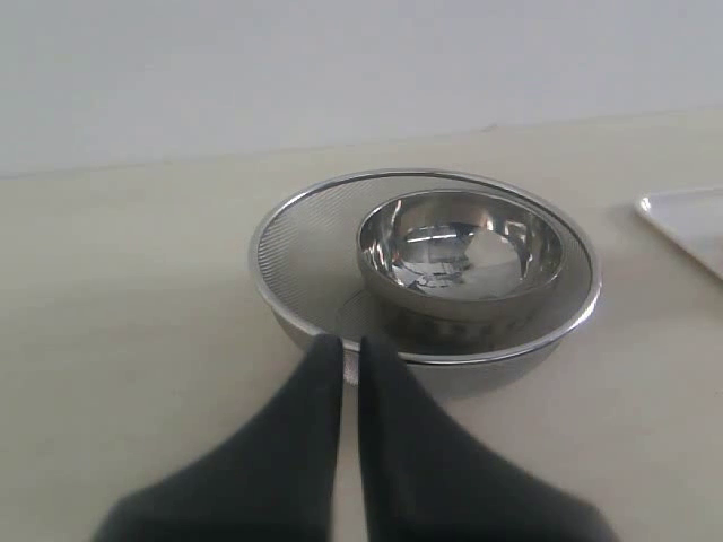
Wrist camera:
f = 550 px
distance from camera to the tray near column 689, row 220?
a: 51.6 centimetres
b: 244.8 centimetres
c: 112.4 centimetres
a
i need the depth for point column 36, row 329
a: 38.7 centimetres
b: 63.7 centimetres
a
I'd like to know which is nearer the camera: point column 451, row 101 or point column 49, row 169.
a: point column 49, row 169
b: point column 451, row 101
a
